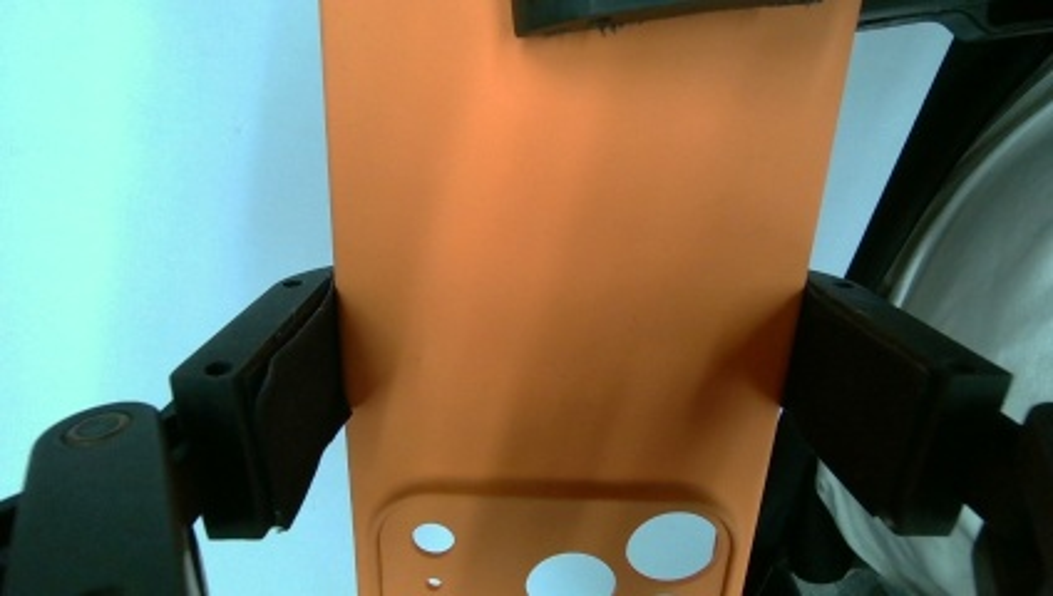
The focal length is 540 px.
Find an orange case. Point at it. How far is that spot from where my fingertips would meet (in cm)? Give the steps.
Where the fingertips would meet: pixel (574, 307), depth ≈ 11.2 cm
Orange case: pixel (579, 172), depth ≈ 7.5 cm
Ahead = object depth - fingertip depth = 7.5 - 11.2 = -3.7 cm
Right of the fingertips ≈ -0.2 cm
Down from the fingertips ≈ -1.9 cm
Straight-line distance = √(ahead² + right² + down²) = √((-3.7)² + (-0.2)² + (-1.9)²) = 4.2 cm
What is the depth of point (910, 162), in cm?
28.6
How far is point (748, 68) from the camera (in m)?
0.071
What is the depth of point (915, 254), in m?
0.284
